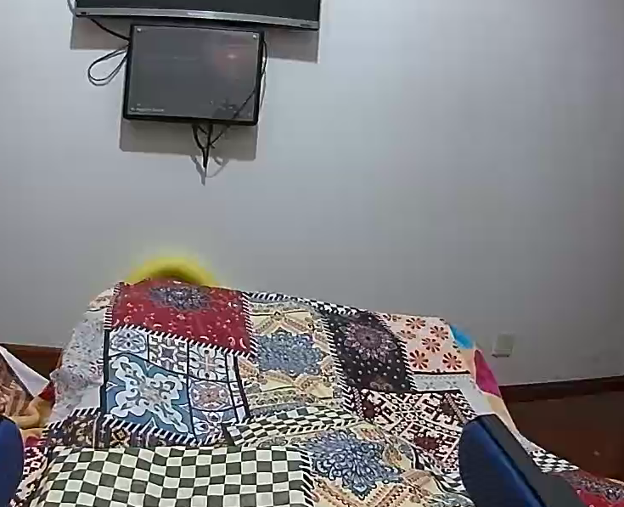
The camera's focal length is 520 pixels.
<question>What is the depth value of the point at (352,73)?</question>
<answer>about 1582 mm</answer>
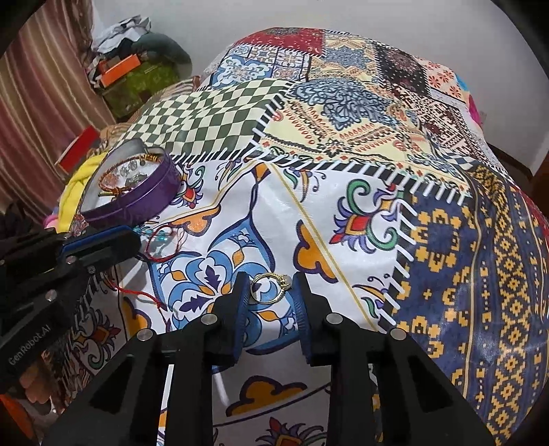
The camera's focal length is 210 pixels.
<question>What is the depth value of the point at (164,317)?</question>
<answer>about 113 mm</answer>
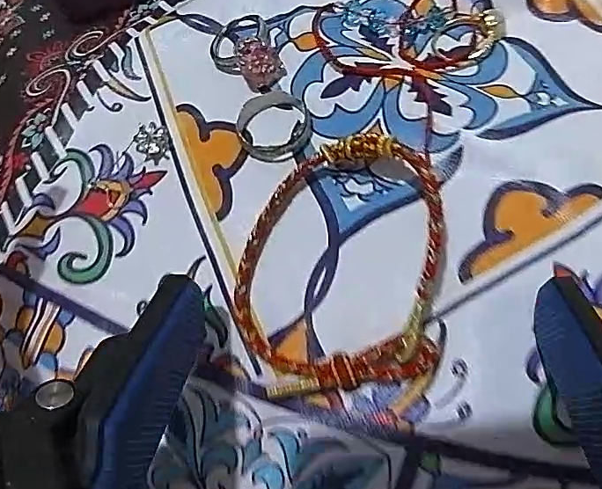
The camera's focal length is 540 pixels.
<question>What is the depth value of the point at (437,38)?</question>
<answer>about 158 mm</answer>
